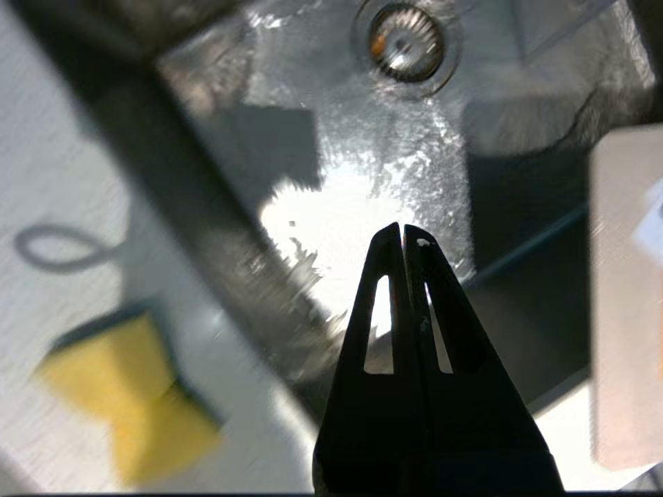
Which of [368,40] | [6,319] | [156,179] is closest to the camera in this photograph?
[6,319]

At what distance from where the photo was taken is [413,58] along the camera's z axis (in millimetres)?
471

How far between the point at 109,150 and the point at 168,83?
0.777ft

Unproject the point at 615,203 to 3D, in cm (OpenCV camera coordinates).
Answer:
(18.4, -2.9, 27.6)

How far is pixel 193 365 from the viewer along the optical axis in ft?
0.874

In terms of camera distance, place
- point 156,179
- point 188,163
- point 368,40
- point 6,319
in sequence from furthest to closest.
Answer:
point 368,40 > point 188,163 > point 156,179 > point 6,319

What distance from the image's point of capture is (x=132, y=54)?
40.5cm

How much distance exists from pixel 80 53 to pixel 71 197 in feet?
0.369

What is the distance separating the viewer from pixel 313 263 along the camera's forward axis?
1.608 ft

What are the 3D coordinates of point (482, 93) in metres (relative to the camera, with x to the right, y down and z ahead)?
(0.165, -0.170, 0.481)

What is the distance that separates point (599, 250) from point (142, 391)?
28.9 centimetres

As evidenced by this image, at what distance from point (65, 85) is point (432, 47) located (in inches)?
14.02

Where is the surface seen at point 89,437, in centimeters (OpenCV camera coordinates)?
(-13.8, 10.9, 26.6)

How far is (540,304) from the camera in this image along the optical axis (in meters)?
0.409

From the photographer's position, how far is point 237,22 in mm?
449

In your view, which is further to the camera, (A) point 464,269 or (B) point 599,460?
(A) point 464,269

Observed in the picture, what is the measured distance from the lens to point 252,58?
457 mm

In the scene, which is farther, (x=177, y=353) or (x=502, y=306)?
(x=502, y=306)

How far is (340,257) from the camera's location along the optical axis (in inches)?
19.31

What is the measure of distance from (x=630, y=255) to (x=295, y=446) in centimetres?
25.2

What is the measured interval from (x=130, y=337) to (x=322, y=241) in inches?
10.38

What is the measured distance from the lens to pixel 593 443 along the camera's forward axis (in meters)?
0.305
